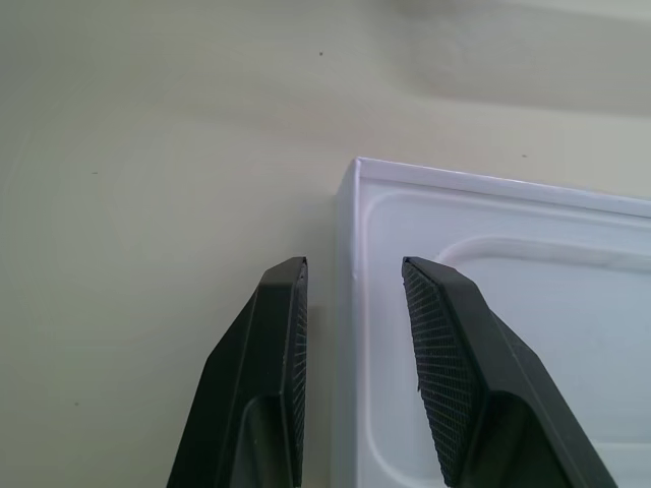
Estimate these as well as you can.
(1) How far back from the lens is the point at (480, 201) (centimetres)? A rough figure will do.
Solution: 13cm
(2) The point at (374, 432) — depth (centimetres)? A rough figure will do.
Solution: 9cm
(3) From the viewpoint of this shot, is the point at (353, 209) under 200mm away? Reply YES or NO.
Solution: YES
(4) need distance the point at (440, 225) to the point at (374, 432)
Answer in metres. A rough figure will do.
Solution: 0.06m
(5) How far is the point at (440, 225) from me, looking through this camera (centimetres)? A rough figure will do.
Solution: 12cm
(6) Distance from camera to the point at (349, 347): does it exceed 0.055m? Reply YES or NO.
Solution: YES
